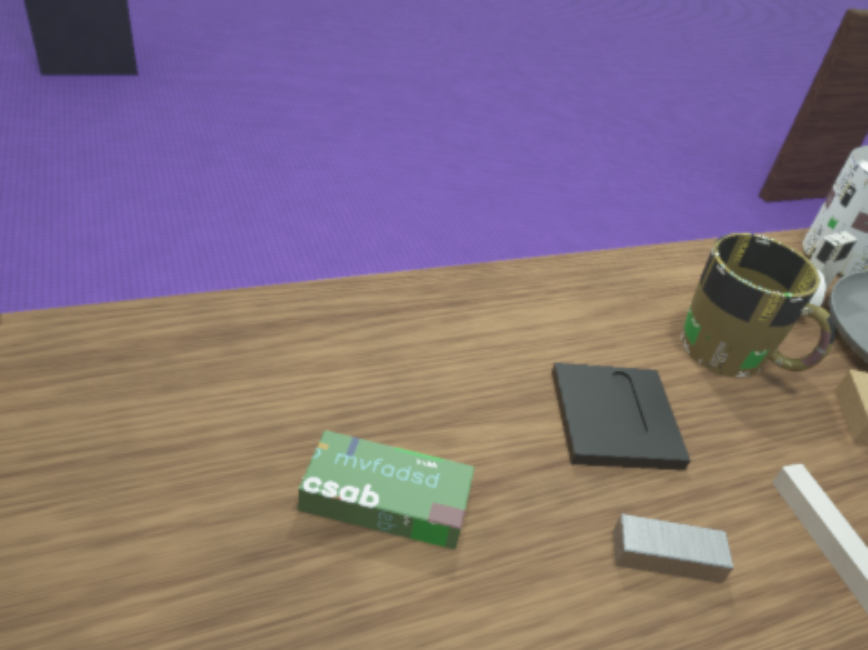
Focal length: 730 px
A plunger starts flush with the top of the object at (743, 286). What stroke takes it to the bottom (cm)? 8.4
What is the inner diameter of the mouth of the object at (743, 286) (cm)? 7.5
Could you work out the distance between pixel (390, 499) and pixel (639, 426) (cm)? 19.4
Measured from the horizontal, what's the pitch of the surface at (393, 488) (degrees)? 0
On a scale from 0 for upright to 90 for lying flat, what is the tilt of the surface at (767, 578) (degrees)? 90
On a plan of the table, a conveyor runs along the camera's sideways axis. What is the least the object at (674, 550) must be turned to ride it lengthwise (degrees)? 7
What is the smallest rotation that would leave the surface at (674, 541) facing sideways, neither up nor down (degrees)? 90
